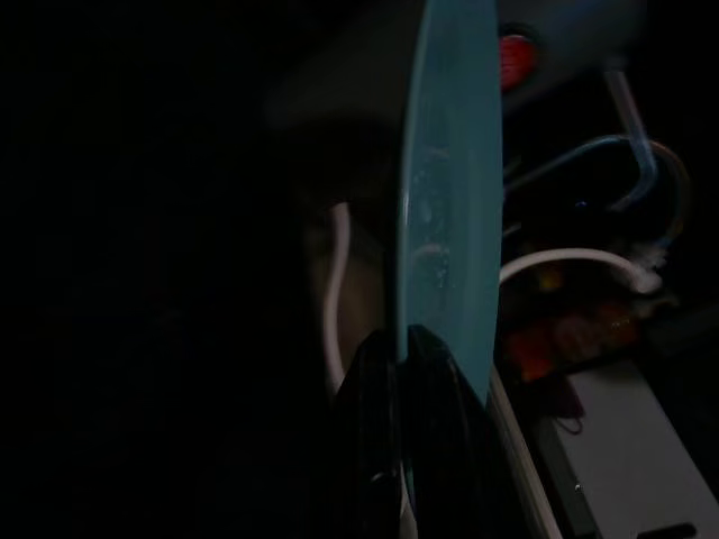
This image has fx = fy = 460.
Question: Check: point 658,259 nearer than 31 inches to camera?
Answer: Yes

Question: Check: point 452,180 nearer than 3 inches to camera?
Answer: No

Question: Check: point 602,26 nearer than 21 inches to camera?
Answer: Yes

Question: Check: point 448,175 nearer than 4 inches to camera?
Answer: No

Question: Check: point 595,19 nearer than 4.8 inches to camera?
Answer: No

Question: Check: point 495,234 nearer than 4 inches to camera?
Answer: No

